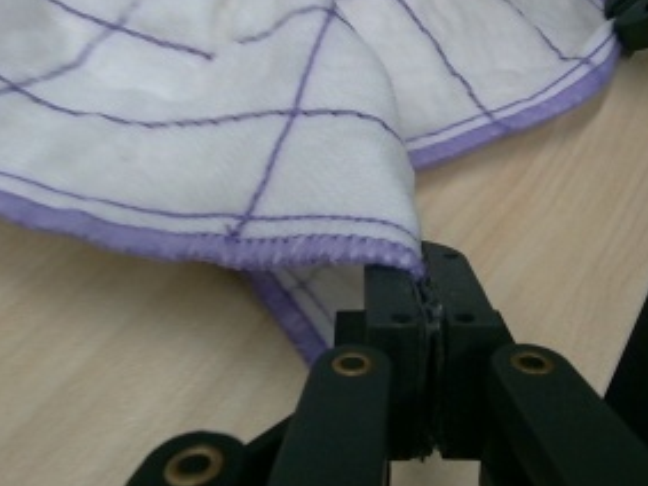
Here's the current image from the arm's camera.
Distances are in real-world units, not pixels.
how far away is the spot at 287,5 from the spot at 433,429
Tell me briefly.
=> About 5.3 inches.
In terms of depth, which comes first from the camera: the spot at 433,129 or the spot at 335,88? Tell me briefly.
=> The spot at 335,88, I think.
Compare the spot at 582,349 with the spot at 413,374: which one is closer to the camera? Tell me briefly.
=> That would be the spot at 413,374.
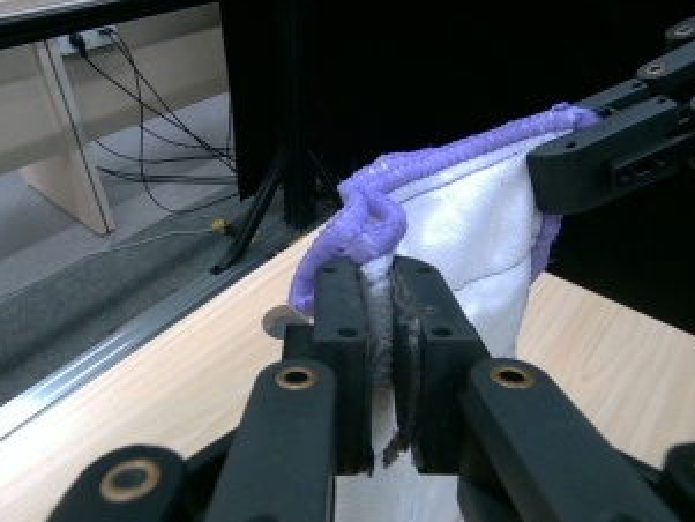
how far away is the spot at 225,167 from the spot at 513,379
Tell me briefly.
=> About 80.4 inches.
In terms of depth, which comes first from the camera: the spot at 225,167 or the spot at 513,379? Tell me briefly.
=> The spot at 513,379, I think.
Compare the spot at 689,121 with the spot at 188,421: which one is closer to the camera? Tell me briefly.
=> That would be the spot at 689,121.
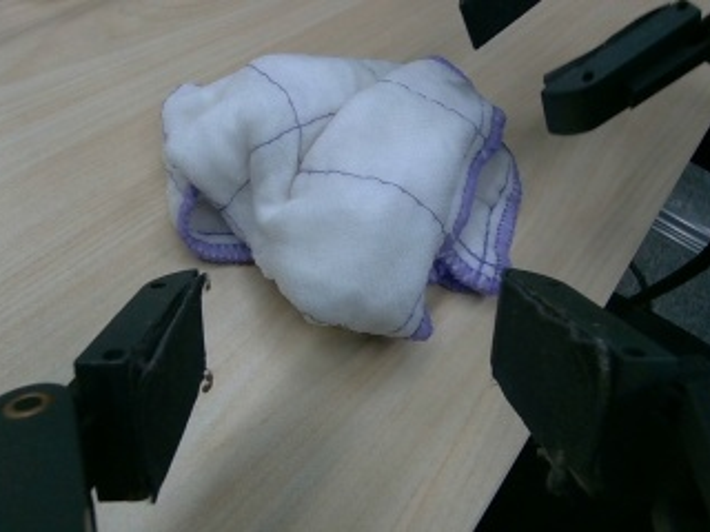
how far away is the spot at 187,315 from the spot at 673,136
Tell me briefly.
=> About 10.6 inches.
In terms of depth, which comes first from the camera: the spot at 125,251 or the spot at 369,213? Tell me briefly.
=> The spot at 369,213, I think.
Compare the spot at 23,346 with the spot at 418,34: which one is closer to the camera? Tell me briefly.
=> That would be the spot at 23,346.
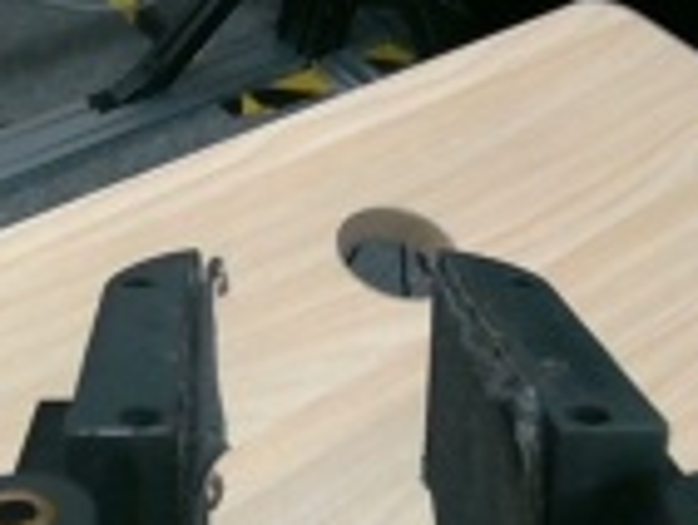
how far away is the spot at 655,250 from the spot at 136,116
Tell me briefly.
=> About 40.6 inches.
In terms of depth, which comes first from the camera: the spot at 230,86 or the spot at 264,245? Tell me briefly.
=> The spot at 264,245, I think.
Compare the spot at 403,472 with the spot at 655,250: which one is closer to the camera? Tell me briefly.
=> That would be the spot at 403,472.
